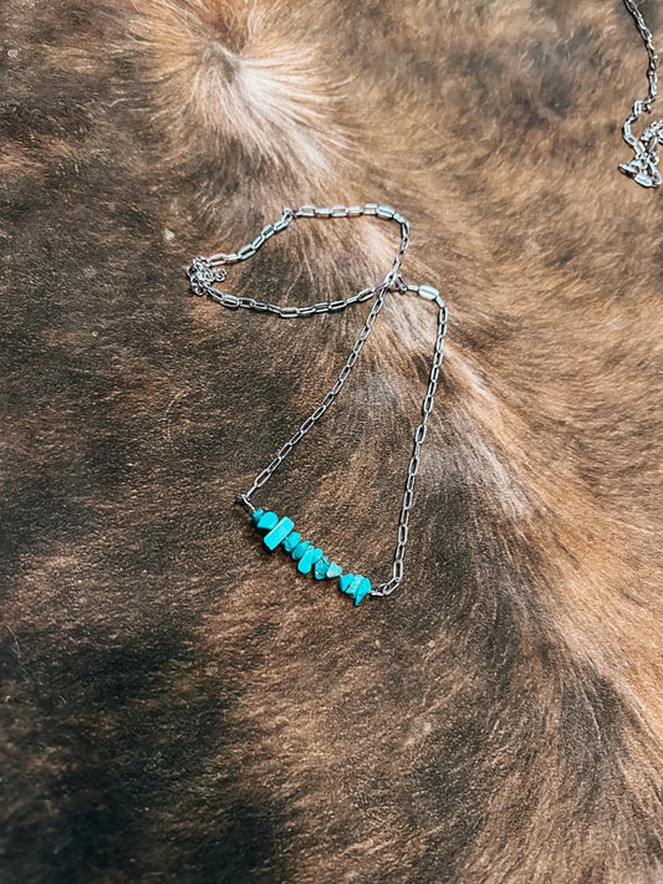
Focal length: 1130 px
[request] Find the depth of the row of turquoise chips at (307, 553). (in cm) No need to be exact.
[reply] I'd estimate 38 cm.
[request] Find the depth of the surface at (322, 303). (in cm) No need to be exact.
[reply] I'd estimate 44 cm.
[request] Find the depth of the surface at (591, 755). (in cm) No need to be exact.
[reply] I'd estimate 36 cm.
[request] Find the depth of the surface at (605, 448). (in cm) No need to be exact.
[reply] I'd estimate 42 cm.
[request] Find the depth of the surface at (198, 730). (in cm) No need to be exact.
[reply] I'd estimate 34 cm.
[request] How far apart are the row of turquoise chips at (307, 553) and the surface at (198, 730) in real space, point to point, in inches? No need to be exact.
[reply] Roughly 3 in in a straight line.
